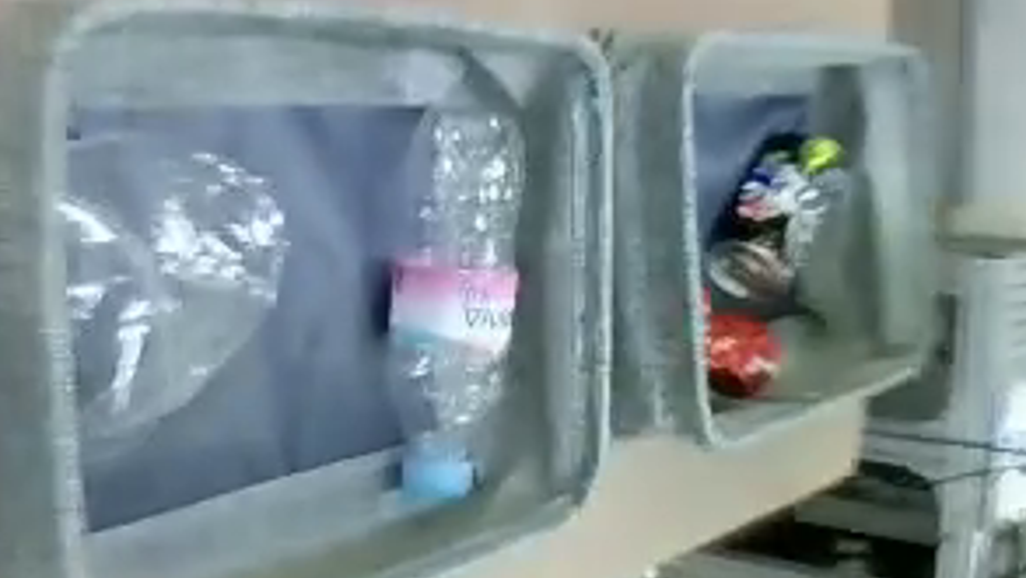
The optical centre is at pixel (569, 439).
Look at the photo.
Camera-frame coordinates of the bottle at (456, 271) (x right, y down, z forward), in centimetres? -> (-5.5, -7.5, 55.7)
